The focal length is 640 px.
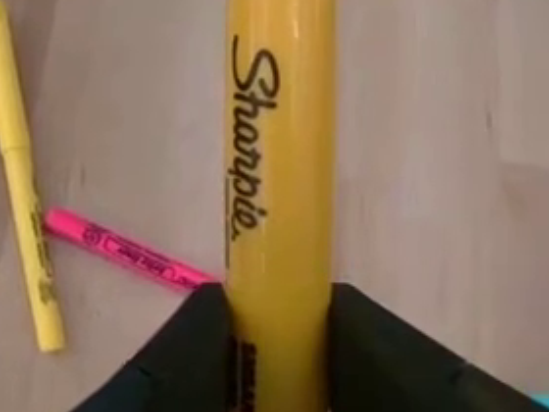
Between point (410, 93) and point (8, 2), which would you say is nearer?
point (8, 2)

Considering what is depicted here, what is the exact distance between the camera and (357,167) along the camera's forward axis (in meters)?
0.274

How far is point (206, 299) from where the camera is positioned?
97 millimetres

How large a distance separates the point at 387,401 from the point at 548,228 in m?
0.244

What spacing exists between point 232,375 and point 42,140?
0.173m

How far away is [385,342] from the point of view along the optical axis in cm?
8.1

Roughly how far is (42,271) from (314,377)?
0.501 ft

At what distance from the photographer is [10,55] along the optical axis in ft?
0.774

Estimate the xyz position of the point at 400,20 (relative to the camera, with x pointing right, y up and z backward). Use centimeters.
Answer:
(5.8, 8.6, -29.9)

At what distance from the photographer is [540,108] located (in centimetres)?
30.8

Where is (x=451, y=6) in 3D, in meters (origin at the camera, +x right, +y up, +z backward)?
(0.083, 0.095, -0.309)

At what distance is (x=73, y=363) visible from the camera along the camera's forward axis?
22.2 centimetres

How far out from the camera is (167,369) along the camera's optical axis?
0.073 meters

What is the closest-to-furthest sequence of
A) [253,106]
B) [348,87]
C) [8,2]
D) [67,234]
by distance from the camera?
1. [253,106]
2. [67,234]
3. [8,2]
4. [348,87]

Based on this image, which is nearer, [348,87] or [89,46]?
[89,46]

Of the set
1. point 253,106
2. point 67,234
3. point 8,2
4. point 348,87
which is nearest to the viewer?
point 253,106

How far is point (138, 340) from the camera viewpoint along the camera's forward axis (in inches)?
9.08

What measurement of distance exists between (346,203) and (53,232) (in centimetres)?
11.8

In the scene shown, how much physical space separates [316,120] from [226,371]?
0.125 feet

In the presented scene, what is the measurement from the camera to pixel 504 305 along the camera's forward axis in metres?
0.277

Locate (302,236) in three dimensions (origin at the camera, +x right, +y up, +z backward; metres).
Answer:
(0.004, -0.004, -0.094)

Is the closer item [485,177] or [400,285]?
[400,285]
